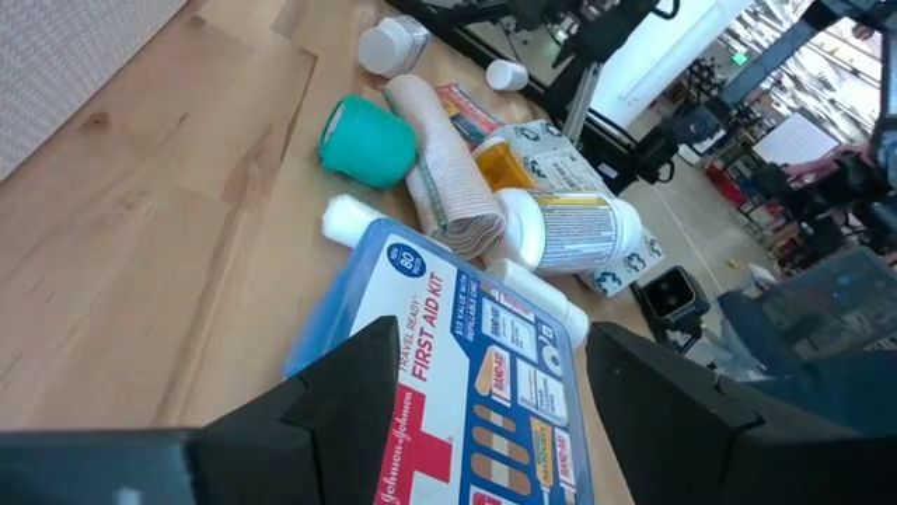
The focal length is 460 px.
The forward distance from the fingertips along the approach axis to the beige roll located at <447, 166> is 10.2 inches.
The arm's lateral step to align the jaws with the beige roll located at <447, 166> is 0.6 inches to the left.
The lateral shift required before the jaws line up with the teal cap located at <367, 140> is 2.8 inches to the left.
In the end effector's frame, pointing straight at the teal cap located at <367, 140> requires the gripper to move up.
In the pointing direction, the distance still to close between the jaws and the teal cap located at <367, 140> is 9.4 inches.
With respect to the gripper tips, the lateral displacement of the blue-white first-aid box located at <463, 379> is 0.2 inches to the left.
